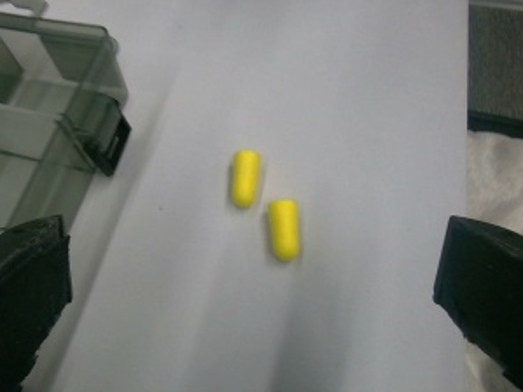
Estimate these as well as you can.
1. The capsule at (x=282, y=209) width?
About 1.1 centimetres
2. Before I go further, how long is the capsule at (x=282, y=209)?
About 2.5 centimetres
